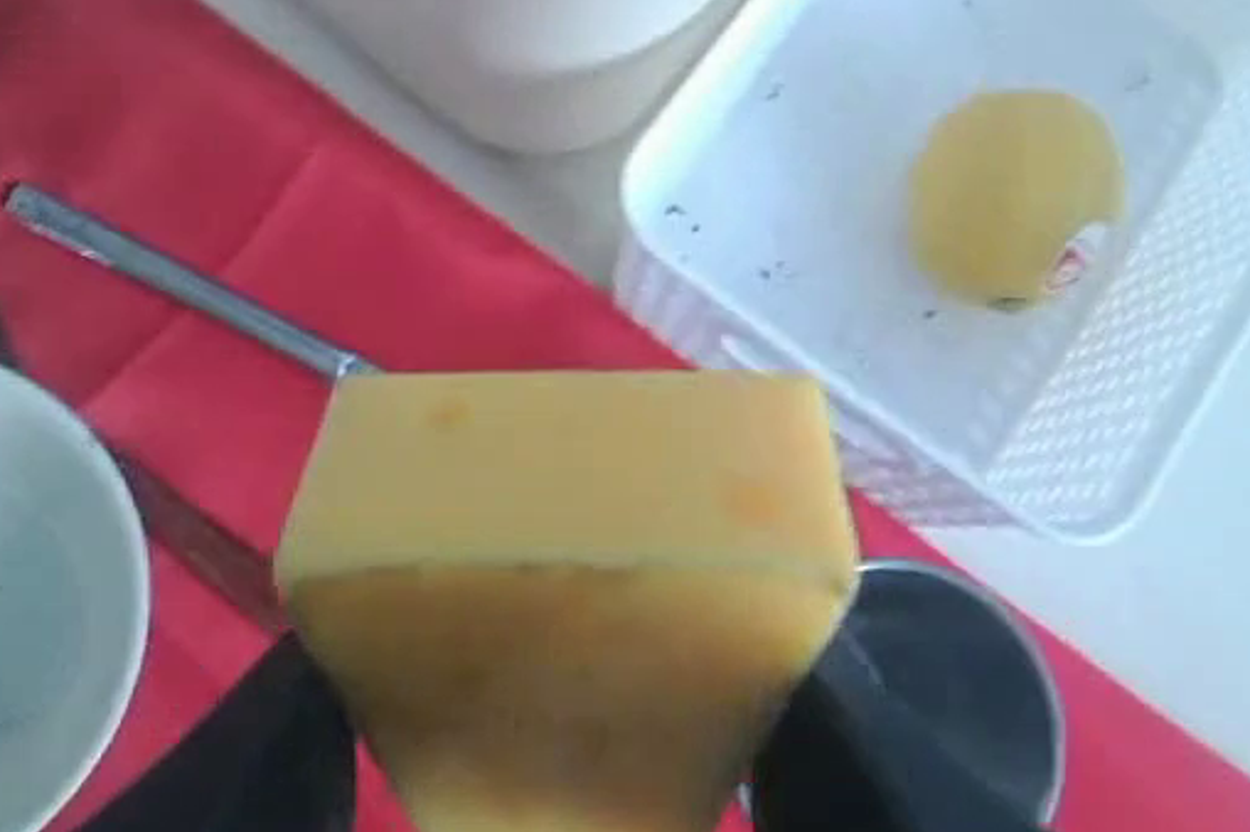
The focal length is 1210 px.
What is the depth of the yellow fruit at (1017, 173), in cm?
34.5
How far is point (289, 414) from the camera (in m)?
0.356
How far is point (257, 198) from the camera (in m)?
0.364
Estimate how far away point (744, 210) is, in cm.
38.5
